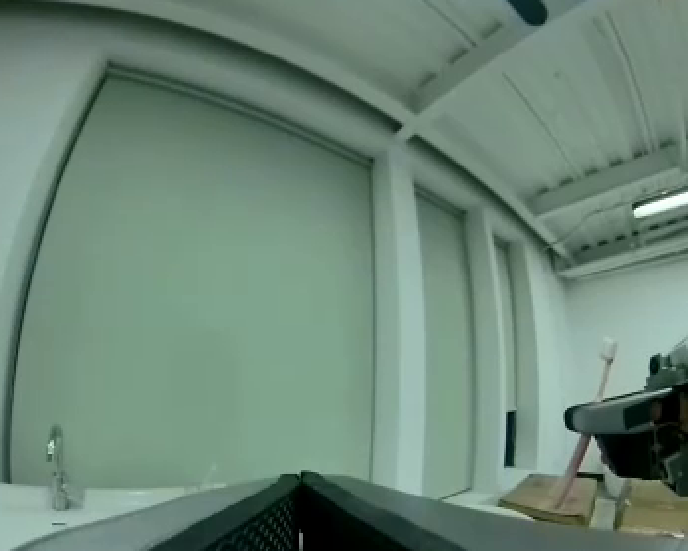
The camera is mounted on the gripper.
**Question:** Find the depth of the point at (213,258). Answer in mm. Use a full sentence.
**Answer:** The distance between the lens and the point at (213,258) is 1151 mm.

**Question:** What is the distance between the point at (104,486) and the point at (121,355), measured point to point in mm? Use a full sentence.
**Answer:** The vector from the point at (104,486) to the point at (121,355) has a length of 477 mm.

**Question:** hey which is further back, the point at (104,486) or the point at (213,84)
Use a full sentence.
**Answer:** Of the point at (104,486) and the point at (213,84), the camera is farther from the point at (213,84).

**Question:** Camera distance of the point at (121,355) in mm? Use a full sentence.
**Answer:** The point at (121,355) appears at a camera distance of 827 mm.

**Question:** is the point at (215,125) behind the point at (344,232) depth-wise
Answer yes or no.
**Answer:** no

**Question:** Depth to the point at (20,389), please. Answer in mm. Use a full sentence.
**Answer:** The z-distance from the camera to the point at (20,389) is 575 mm.

